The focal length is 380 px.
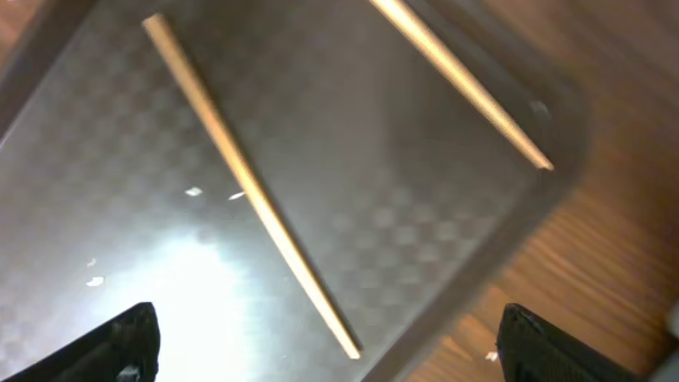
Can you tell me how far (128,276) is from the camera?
242 mm

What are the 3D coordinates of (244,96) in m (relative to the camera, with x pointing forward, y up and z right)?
(0.231, 0.057, -0.058)

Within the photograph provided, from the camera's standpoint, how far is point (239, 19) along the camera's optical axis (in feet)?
0.745

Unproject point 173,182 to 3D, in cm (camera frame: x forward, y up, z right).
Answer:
(23.6, 0.5, -10.3)

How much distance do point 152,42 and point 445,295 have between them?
238 mm

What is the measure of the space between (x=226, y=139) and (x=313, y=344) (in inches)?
5.58

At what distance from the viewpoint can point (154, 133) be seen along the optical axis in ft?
0.766

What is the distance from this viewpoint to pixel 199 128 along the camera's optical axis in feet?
0.764

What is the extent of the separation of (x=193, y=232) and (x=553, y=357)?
0.698ft

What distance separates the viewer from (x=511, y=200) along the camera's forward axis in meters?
0.234

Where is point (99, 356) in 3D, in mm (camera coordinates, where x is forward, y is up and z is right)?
(71, -31, -46)

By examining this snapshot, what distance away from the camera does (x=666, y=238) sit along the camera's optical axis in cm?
23.7

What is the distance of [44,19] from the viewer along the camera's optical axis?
0.752ft

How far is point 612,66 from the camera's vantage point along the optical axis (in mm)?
228

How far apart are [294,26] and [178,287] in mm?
178

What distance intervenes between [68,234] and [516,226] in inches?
11.12

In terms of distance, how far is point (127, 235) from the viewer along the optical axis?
23.9 cm

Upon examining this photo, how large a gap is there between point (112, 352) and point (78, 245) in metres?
0.207
